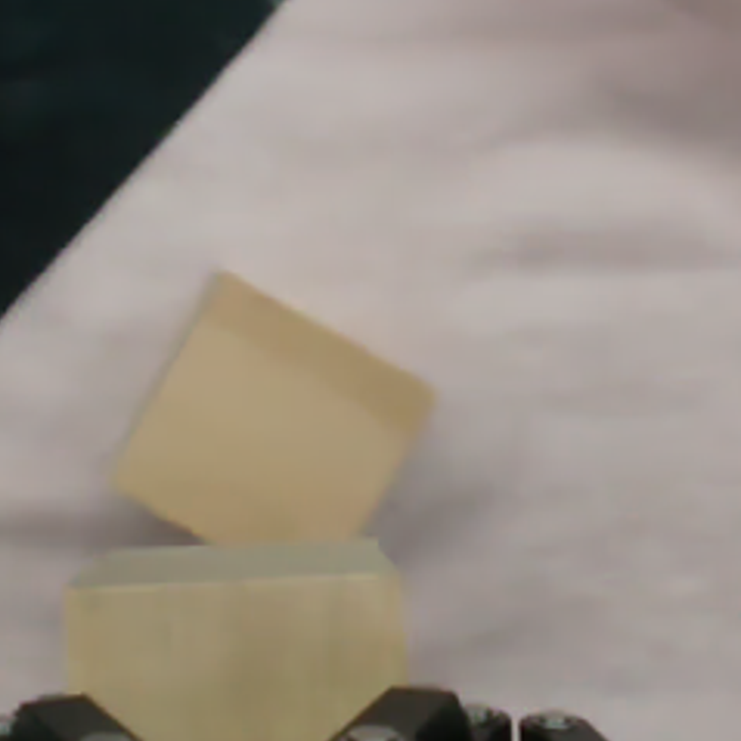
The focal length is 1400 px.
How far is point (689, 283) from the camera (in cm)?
39.4
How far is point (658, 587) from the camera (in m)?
0.400
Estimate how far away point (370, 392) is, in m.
0.334
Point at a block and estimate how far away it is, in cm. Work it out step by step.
Location: (271, 441)
Opposite edges: (166, 379), (380, 497)
Size in the image = √((380 − 166)² + (497 − 379)²) = 244 px
Physical size ≈ 5.9 cm
Depth = focal length × physical size / size in the image = 1400 × 5.9 / 244 = 33.9 cm
